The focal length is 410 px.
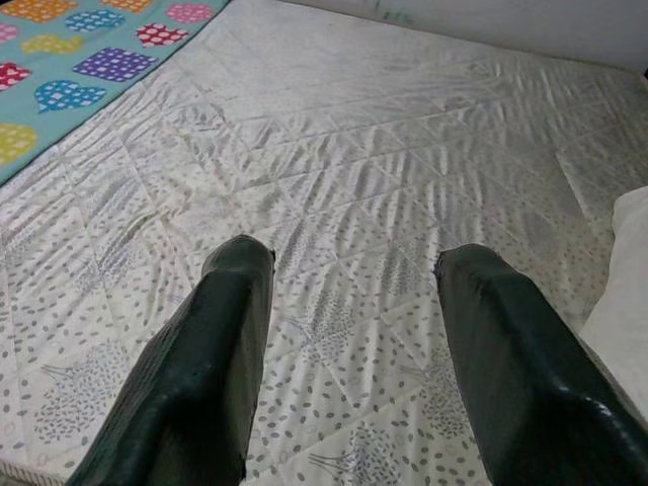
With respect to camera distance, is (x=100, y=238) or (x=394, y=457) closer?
(x=394, y=457)

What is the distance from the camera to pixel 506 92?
3.292 ft

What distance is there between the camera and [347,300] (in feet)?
1.778

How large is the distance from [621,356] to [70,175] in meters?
0.775

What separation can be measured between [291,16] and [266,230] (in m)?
0.858

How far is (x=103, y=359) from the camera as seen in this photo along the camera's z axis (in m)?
0.455

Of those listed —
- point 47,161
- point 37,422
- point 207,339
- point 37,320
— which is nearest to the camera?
point 207,339

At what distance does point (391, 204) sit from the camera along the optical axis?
681 millimetres

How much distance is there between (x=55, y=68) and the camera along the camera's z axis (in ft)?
2.817

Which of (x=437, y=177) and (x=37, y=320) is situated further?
(x=437, y=177)

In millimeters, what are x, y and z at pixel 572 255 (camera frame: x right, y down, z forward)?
(394, 23, 654)

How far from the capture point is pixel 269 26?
1122 mm

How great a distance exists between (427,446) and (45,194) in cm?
62.8

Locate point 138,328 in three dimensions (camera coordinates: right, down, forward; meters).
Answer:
(-0.219, 0.103, 0.485)

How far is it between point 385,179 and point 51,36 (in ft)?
2.774

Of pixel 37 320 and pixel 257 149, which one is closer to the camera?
pixel 37 320

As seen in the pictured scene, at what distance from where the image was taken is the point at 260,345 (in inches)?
3.32

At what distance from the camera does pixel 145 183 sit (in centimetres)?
65.4

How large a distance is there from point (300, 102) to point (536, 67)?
0.703 metres

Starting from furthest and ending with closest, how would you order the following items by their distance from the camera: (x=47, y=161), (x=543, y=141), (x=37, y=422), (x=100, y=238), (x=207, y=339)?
1. (x=543, y=141)
2. (x=47, y=161)
3. (x=100, y=238)
4. (x=37, y=422)
5. (x=207, y=339)

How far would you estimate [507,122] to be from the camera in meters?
0.911

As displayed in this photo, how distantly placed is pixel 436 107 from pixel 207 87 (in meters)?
0.503

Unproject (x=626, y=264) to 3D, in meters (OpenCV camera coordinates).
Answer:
(0.399, 0.031, 0.547)
